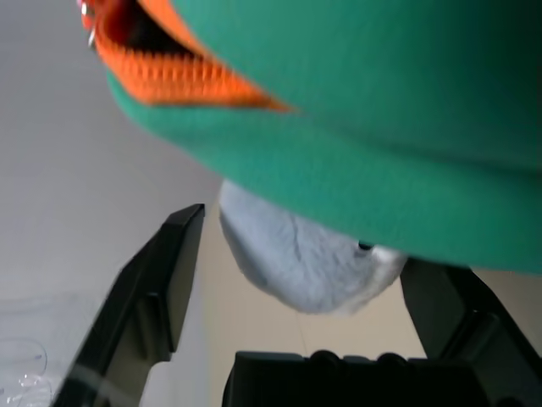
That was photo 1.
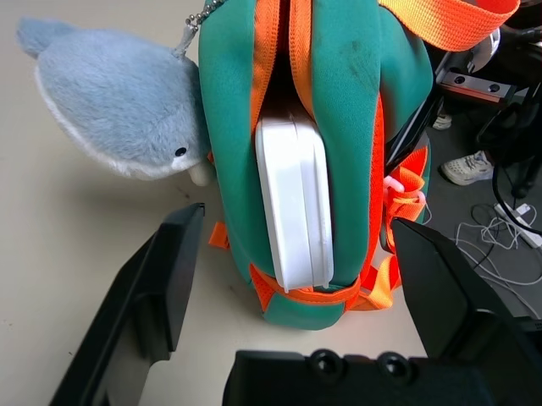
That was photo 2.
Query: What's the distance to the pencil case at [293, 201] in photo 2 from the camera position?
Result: That's 14.7 centimetres.
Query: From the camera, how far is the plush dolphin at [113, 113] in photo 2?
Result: The plush dolphin at [113, 113] in photo 2 sits about 14.0 centimetres away.
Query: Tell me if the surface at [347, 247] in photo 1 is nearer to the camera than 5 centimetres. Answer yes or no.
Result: no
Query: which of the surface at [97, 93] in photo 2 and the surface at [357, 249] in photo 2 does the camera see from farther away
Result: The surface at [357, 249] in photo 2 is deeper.
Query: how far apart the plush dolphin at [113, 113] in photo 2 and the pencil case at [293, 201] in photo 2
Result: Around 8.5 centimetres.
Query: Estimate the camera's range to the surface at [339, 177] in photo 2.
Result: Around 15.0 centimetres.
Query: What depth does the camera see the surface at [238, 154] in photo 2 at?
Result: Looks like 14.9 centimetres.
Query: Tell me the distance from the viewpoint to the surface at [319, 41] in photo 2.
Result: 12.9 centimetres.
